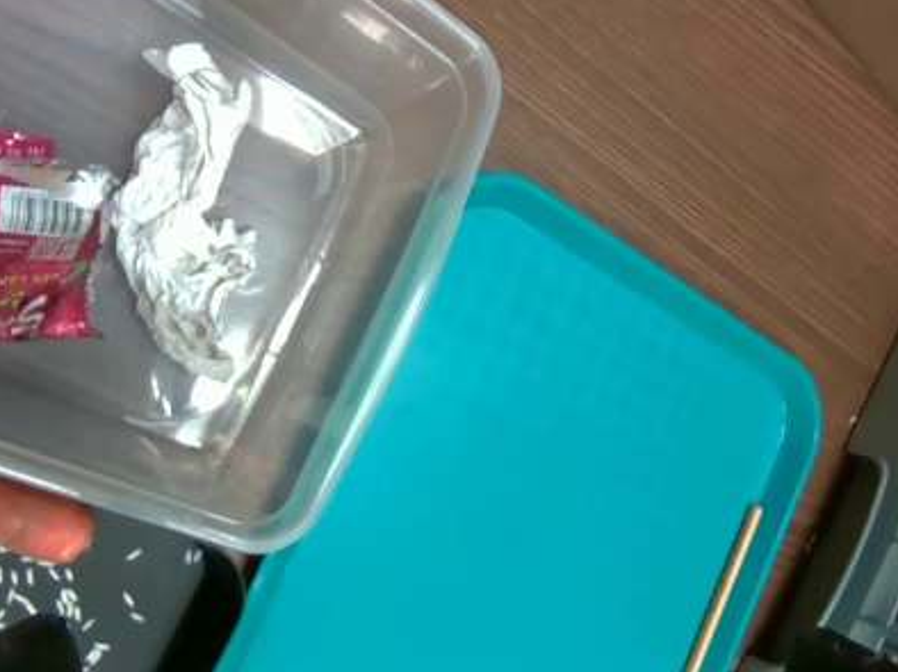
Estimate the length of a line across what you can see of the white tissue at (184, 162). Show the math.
Real size ≈ 11.8 cm
Edges: (184, 46), (184, 365)
Size in the image = 365 − 46 = 319 px
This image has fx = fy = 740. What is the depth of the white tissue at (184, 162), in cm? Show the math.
Distance = focal length × real size / size in the image = 740 × 11.8 / 319 = 27.4 cm
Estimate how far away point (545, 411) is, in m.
0.393
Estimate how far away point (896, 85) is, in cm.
47.0
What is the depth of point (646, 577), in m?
0.434
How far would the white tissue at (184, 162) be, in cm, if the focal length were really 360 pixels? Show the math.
Distance = focal length × real size / size in the image = 360 × 11.8 / 319 = 13.3 cm
